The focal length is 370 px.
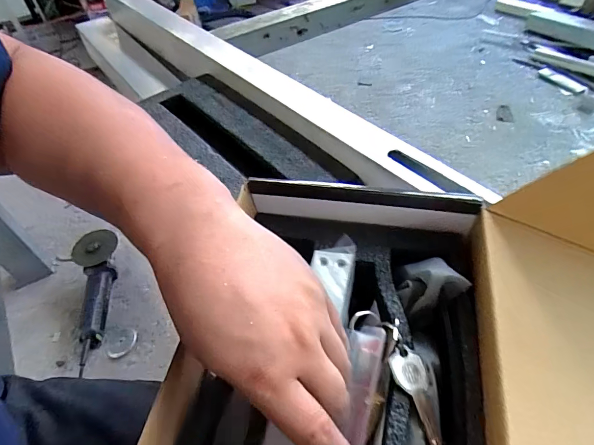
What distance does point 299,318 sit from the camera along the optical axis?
198 mm

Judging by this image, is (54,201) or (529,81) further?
(529,81)

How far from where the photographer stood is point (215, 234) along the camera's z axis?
8.24 inches

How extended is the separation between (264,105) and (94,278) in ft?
2.423

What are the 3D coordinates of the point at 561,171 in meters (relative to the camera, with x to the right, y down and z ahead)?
(0.169, -0.032, 0.235)

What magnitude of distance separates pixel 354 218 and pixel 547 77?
75.69 inches

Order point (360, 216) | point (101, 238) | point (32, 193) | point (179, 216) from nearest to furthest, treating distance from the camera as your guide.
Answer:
1. point (179, 216)
2. point (360, 216)
3. point (101, 238)
4. point (32, 193)

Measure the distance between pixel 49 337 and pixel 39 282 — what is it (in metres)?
0.195

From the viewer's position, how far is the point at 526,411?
28.6 centimetres

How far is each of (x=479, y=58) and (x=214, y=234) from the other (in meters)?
2.067

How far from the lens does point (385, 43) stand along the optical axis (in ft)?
6.685

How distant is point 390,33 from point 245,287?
2.237m

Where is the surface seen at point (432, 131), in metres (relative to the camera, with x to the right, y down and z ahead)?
(0.556, -0.372, 1.518)

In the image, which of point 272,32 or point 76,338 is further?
point 272,32

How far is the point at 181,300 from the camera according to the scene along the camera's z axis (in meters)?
0.201

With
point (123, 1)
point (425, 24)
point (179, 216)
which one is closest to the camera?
point (179, 216)

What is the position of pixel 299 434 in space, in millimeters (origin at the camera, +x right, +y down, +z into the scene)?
(2, 103, 182)

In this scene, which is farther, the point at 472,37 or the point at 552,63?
the point at 472,37

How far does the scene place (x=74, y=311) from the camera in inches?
39.23

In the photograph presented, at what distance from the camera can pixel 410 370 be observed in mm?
246

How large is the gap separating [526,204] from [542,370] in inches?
5.40

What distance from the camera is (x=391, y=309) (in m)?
0.272

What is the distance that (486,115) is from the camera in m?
1.562
